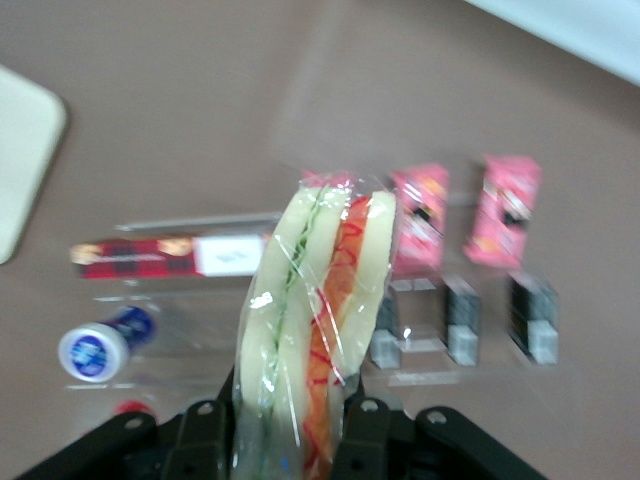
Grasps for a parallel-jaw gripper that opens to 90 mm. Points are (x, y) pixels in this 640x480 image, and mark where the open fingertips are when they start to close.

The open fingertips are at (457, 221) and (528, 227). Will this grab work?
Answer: Yes

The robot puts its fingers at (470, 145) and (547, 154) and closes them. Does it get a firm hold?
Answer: No

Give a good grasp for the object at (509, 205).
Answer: [[459, 217], [532, 206]]

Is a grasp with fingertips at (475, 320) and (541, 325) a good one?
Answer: No

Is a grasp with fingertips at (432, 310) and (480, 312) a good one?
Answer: Yes

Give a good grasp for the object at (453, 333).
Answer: [[424, 318], [487, 320]]

